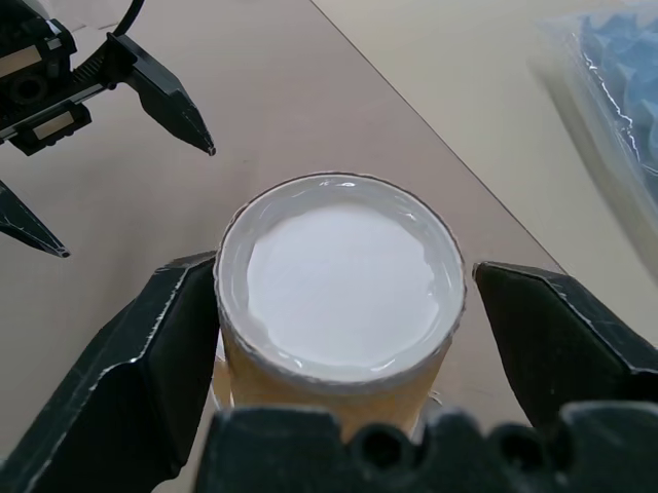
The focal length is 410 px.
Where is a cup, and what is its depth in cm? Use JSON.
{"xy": [341, 287], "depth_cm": 8.5}
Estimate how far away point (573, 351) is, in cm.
6.7
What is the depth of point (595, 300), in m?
0.070
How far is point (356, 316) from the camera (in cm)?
8.1
